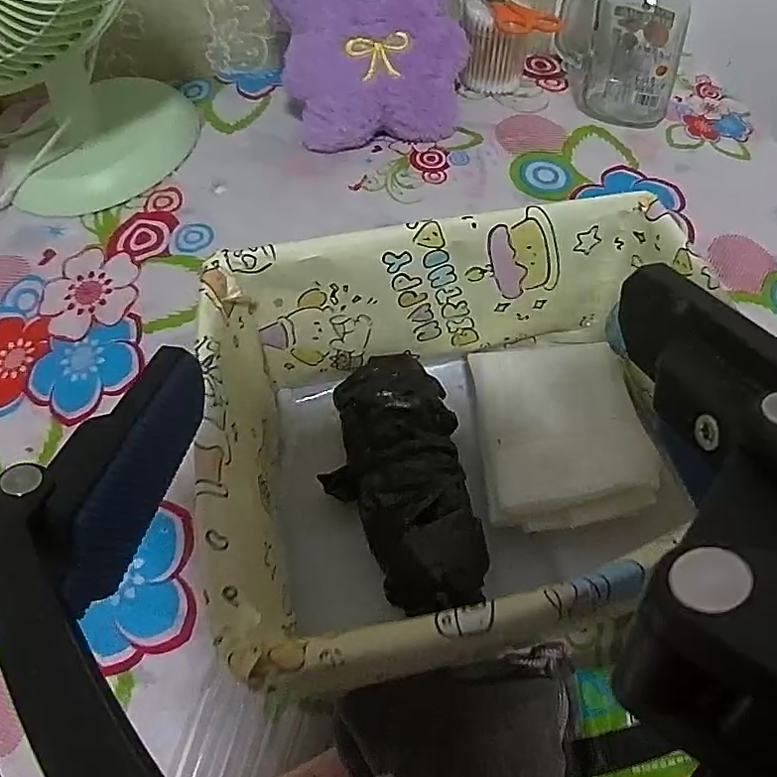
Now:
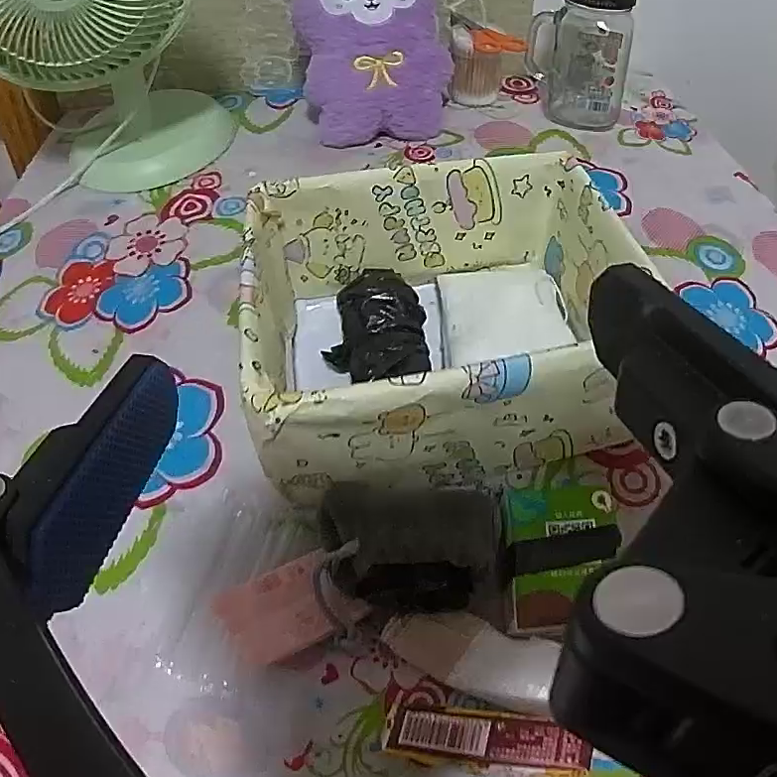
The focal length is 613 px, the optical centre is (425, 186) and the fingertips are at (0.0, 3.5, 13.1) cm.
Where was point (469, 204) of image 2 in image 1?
[517, 268]
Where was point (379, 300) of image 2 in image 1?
[394, 408]
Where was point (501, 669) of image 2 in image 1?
out of view
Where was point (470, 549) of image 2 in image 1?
[535, 765]
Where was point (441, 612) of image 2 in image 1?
out of view
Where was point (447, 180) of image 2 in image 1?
[488, 239]
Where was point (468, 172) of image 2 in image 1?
[518, 227]
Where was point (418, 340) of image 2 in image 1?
[449, 462]
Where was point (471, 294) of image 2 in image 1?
[514, 378]
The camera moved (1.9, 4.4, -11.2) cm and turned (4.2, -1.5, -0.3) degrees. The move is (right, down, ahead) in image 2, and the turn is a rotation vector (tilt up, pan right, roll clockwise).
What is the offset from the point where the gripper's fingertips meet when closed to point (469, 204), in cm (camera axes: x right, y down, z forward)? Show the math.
In image 1: (517, 268)
Lens distortion: small
Corrected for the turn = (517, 268) rotated by (-4.2, 1.5, 0.3) degrees = (534, 315)
Parallax in y = 315 − 204 = 111 px
Pixels from centre = 315 − 186 = 129 px
Depth = (focal length × move down − pixels from centre × move ahead) ÷ parallax = (613 × 4.4 − 129 × (-11.2)) ÷ 111 = (2697.2 − (-1444.8)) ÷ 111 = 4142 ÷ 111 = 37.3 cm
Right of the camera = (x − centre x) × depth ÷ focal length = (469 − 425) × 37.3 ÷ 613 = 2.7 cm
Down from the camera = (y − centre y) × depth ÷ focal length = (204 − 186) × 37.3 ÷ 613 = 1.1 cm
From the fingertips = (right, down, depth) − fingertips = (2.7, 1.1, 37.3) − (0.0, 3.5, 13.1) = (2.7, -2.4, 24.2) cm
If I closed now, would that point be between the fingertips? no
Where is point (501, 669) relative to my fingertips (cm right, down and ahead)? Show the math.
In image 1: out of view, so can't triangulate
Estimated depth ≈ 19.4 cm
Right of the camera ≈ 3.1 cm
Down from the camera ≈ 20.0 cm
From the fingertips = (right, down, depth) − fingertips = (3.1, 20.0, 19.4) − (0.0, 3.5, 13.1) = (3.1, 16.5, 6.3) cm
If I closed now, would that point be between the fingertips? no
